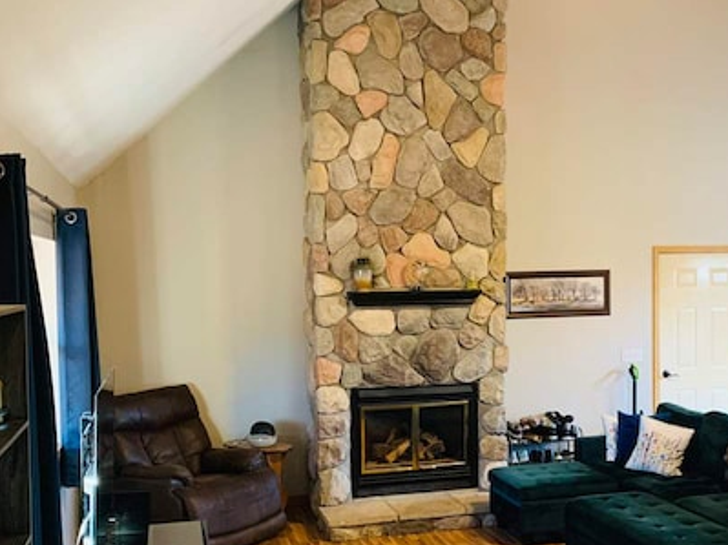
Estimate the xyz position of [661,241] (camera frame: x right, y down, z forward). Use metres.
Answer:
(2.50, -0.26, 7.41)

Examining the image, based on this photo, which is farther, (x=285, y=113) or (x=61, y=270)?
(x=285, y=113)

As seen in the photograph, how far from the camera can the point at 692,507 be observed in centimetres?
489

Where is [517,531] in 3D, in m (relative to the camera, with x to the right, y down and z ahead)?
(1.00, 1.69, 5.75)

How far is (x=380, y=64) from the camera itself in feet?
20.6

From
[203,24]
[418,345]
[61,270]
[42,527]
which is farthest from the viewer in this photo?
[418,345]

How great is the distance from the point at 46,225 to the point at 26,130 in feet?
4.30

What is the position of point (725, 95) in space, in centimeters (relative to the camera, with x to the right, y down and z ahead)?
(309, -151, 756)

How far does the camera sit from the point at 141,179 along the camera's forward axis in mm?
6635

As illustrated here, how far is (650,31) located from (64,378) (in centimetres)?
525

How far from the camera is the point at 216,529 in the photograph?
5539 millimetres

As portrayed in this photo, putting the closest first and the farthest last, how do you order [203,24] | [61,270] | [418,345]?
1. [203,24]
2. [61,270]
3. [418,345]

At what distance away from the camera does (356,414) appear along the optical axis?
20.6ft

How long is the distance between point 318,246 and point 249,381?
4.15ft

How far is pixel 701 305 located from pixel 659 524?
3.41 meters

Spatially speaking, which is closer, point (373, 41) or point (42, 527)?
point (42, 527)

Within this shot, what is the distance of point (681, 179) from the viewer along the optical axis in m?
7.47

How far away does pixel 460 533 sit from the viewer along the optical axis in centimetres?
598

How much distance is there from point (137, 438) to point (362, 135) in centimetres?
254

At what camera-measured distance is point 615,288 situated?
730cm

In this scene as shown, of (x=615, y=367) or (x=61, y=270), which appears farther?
(x=615, y=367)

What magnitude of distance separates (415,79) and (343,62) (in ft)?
1.67

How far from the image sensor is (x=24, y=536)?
7.34 ft
